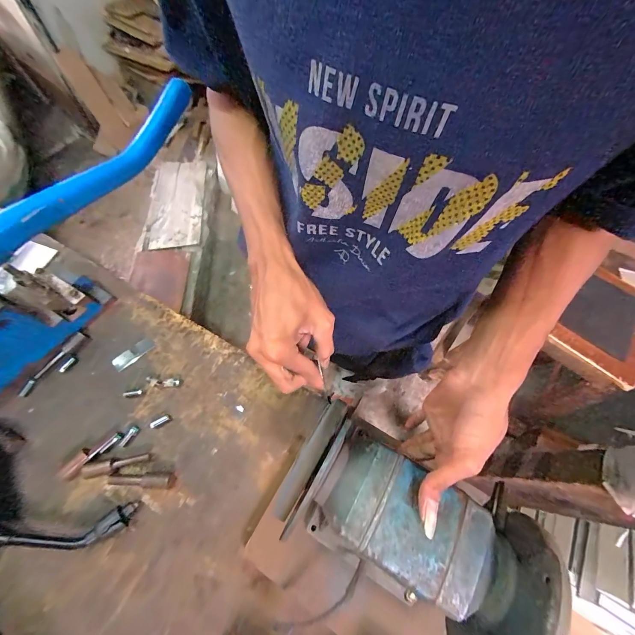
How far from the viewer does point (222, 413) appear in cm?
44.1

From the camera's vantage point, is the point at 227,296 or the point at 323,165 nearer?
the point at 323,165

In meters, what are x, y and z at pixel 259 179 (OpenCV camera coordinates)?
(-0.058, -0.140, 0.303)

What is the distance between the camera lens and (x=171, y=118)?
519 mm

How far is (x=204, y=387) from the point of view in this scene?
45.6cm

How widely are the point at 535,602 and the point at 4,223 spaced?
66.9 centimetres

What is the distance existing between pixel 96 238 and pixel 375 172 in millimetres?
1793

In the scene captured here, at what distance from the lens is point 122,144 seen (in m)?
1.813

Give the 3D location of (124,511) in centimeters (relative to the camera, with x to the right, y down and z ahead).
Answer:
(-23.7, 23.9, 36.8)

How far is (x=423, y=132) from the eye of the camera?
0.158 m

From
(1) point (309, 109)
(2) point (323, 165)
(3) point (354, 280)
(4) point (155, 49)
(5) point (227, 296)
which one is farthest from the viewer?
(4) point (155, 49)

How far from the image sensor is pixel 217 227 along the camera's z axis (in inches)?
60.59

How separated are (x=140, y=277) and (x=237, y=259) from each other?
0.437m

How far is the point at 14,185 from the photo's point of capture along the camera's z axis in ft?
5.053

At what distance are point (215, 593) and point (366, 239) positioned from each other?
0.436m

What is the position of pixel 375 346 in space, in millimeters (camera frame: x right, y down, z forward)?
(72, 36, 373)

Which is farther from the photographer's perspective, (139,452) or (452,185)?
(139,452)

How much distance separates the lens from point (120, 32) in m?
1.625

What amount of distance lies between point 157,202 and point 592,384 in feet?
6.281

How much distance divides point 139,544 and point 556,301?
0.532 meters

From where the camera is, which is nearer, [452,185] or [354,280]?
[452,185]

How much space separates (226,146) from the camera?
31.8 cm

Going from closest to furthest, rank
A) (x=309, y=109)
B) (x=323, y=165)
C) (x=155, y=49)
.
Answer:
(x=309, y=109) → (x=323, y=165) → (x=155, y=49)
